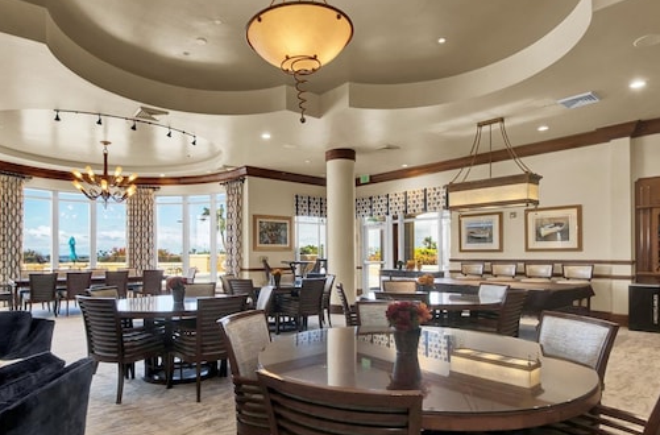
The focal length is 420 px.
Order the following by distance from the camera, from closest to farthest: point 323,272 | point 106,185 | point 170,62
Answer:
point 170,62 < point 106,185 < point 323,272

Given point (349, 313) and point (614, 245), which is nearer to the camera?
point (349, 313)

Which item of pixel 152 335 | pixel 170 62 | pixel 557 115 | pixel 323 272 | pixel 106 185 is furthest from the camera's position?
pixel 323 272

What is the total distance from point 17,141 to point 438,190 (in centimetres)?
874

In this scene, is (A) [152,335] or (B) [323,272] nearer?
(A) [152,335]

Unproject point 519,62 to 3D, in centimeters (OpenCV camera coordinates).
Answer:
(217, -176, 487)

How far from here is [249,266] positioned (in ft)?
32.8

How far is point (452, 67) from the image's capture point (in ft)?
17.3

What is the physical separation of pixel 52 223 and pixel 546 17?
1163 centimetres

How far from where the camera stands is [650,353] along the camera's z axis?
16.1ft

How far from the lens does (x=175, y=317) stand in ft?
11.8

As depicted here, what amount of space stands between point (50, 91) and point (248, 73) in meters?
2.31

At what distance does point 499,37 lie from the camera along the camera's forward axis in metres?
4.53

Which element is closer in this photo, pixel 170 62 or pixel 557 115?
pixel 170 62

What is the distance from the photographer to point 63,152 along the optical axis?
932 cm

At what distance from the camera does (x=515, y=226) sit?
8.18 metres

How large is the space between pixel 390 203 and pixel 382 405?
31.6 feet

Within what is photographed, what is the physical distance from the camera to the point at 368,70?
533cm

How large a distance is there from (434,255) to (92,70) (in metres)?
7.70

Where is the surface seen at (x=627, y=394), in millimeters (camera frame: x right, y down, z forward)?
(2574, 1533, 3511)

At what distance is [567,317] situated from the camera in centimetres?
229

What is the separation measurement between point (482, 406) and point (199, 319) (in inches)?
109

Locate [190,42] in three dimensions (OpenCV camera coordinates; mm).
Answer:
(-1499, -1869, 4618)
